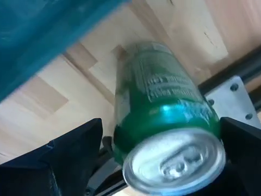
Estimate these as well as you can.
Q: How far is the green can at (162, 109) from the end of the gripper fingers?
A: 0.026 meters
